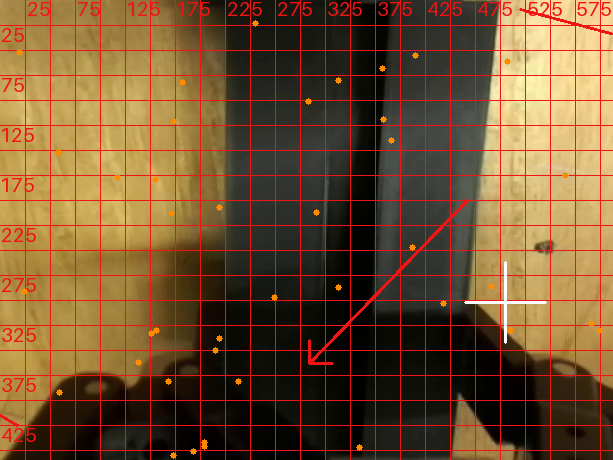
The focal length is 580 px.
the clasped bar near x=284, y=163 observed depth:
13.6 centimeters.
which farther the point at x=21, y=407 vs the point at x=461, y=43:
The point at x=21, y=407.
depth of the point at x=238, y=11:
12.7 centimeters.
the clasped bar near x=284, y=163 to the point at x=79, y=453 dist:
7.7 centimeters.
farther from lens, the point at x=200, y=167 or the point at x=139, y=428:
The point at x=200, y=167.
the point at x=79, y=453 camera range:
8.9 centimeters.
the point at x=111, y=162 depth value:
15.8 centimeters.
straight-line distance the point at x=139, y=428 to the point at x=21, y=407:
9.0 centimeters.
